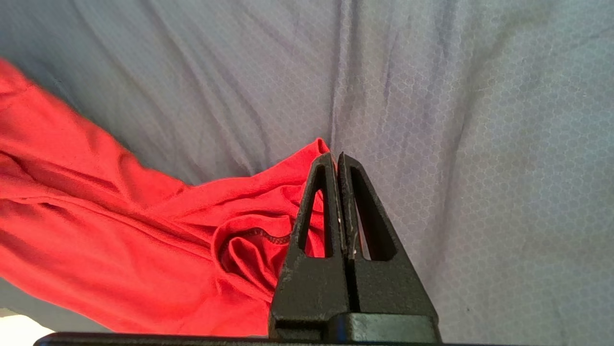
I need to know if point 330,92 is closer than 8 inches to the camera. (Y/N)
N
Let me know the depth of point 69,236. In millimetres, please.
Depth: 321 millimetres.
